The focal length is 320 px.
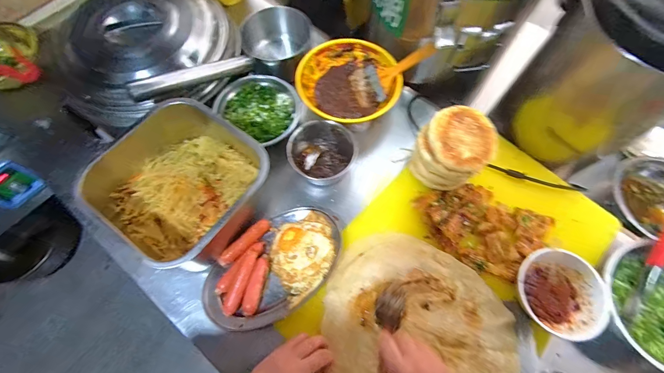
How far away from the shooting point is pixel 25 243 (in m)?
1.109

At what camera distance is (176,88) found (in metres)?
0.568

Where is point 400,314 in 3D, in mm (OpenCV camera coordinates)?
(109, 202, 502)

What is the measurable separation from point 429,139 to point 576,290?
13.17 inches

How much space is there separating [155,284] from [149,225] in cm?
10.0

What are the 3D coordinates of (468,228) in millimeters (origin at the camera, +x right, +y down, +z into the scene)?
(241, 74, 560)

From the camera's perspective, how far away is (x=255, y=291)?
0.505 metres

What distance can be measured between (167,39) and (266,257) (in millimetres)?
468

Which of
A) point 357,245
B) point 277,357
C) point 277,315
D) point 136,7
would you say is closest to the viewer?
point 277,357

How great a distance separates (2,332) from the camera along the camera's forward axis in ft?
3.785

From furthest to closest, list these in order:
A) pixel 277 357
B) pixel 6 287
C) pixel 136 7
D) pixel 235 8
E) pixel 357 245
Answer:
pixel 6 287 → pixel 235 8 → pixel 136 7 → pixel 357 245 → pixel 277 357

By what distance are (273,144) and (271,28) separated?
288 mm

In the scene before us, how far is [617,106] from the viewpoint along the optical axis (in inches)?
20.56

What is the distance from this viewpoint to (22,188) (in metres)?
0.972

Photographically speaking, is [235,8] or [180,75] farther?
[235,8]

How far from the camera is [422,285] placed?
0.521 m

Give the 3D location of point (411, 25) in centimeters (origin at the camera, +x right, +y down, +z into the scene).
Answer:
(15.6, -31.7, 62.7)

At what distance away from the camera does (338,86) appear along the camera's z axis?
652 millimetres

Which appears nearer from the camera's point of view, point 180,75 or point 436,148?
point 436,148

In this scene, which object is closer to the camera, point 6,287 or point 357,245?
point 357,245

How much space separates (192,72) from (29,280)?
1.212 meters

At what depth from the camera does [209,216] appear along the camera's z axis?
1.735ft

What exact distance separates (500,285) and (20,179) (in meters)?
1.300
